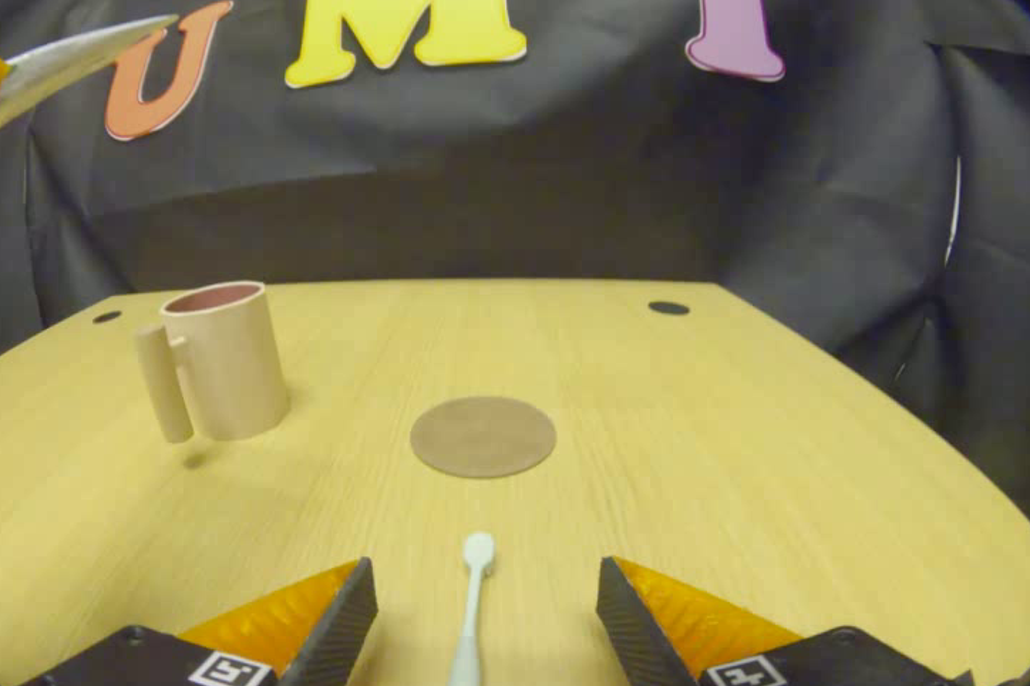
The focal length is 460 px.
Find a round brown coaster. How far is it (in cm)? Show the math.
Pixel: (482, 436)
Endpoints: (410, 437), (555, 437)
Apparent size = 555 - 410 = 145 px
True size: about 9.0 cm
Distance from the camera = focal length * true size / apparent size = 460 * 9.0 / 145 = 28.6 cm
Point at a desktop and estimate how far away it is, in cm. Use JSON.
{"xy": [790, 466], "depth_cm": 24.7}
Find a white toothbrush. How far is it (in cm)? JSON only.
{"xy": [463, 679], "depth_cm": 12.7}
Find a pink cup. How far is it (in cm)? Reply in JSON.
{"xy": [221, 359], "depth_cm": 24.1}
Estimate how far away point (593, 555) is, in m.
0.19
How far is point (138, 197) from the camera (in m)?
0.57
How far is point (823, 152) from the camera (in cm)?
47.5
